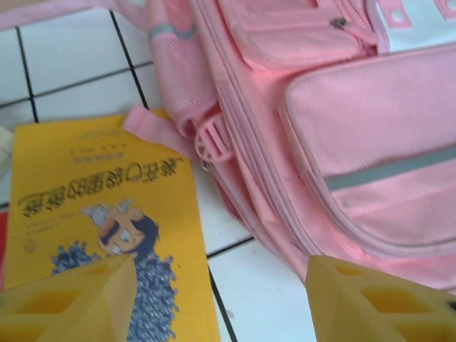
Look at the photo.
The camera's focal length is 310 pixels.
Input: Should a hand pushing the yellow cartoon-cover book toward the gripper rest on its right side, camera's view?
Output: no
Input: Which side of centre would the yellow cartoon-cover book appear on in a copy of this photo wrongly mirrored left-to-right once, left or right?
Output: right
